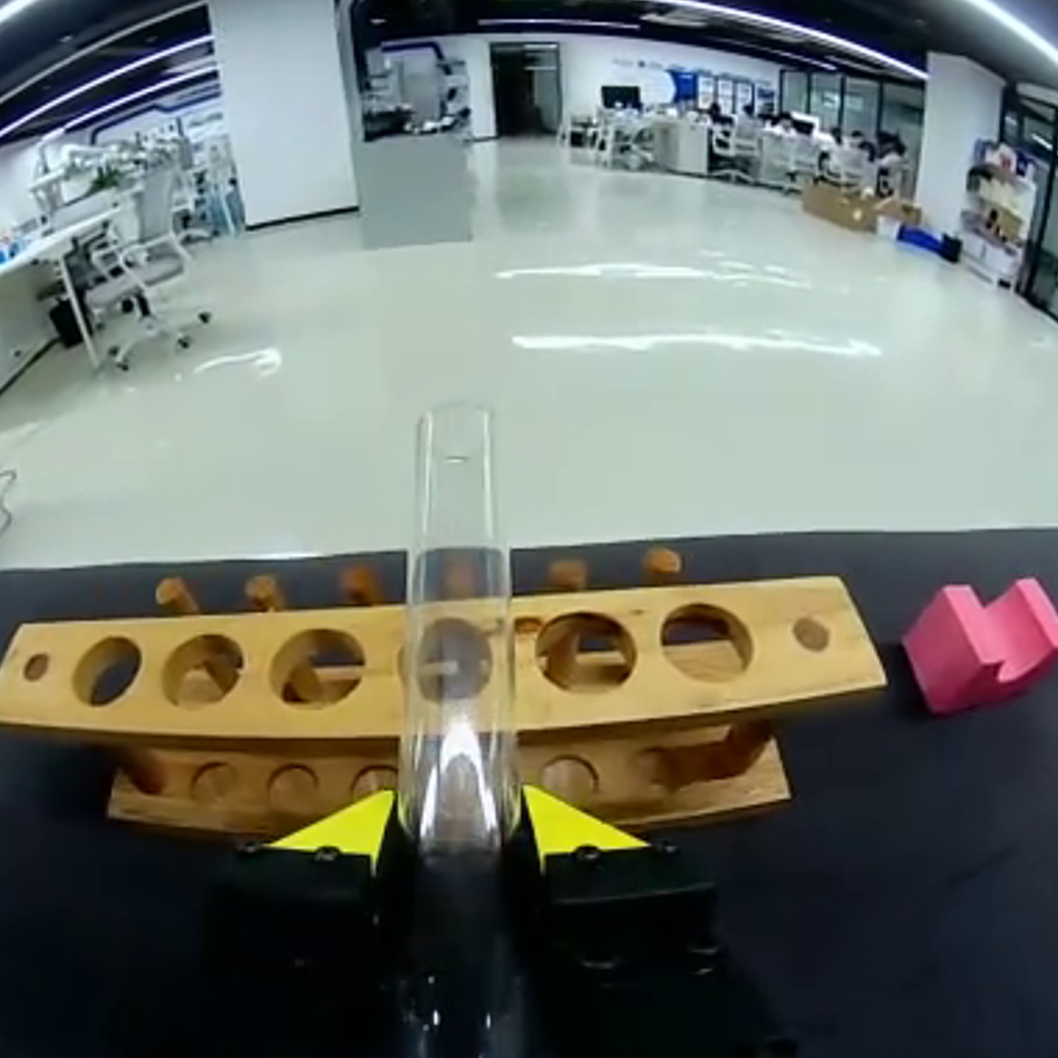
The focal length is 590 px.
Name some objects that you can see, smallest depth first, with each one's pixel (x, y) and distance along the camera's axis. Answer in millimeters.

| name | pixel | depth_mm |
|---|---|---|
| white office chair | [137, 257] | 2264 |
| cardboard box | [850, 210] | 3865 |
| white office chair | [895, 174] | 3952 |
| white office chair | [845, 168] | 4190 |
| white office chair | [797, 151] | 4278 |
| white desk | [683, 143] | 4504 |
| white office chair | [736, 154] | 4542 |
| white office chair | [605, 132] | 4624 |
| white office chair | [638, 148] | 4703 |

